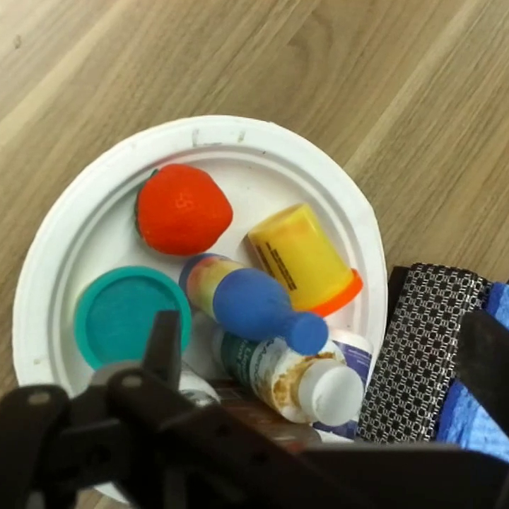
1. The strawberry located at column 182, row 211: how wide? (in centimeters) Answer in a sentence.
The physical width of the strawberry located at column 182, row 211 comes out to 4.4 cm.
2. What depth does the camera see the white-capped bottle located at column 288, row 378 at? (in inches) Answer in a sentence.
The depth of the white-capped bottle located at column 288, row 378 is 9.0 in.
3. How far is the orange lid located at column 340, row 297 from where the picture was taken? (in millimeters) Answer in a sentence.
Relative to the camera, the orange lid located at column 340, row 297 sits at a depth of 272 mm.
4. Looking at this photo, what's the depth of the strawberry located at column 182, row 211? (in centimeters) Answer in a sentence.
In camera coordinates, the strawberry located at column 182, row 211 has a depth of 24.0 cm.
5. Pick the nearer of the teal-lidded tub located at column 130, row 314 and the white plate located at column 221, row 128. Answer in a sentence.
For the teal-lidded tub located at column 130, row 314 versus the white plate located at column 221, row 128, closer to the camera is the teal-lidded tub.
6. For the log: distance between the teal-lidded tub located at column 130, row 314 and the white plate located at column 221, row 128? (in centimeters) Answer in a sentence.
The distance from the teal-lidded tub located at column 130, row 314 to the white plate located at column 221, row 128 is 10.9 cm.
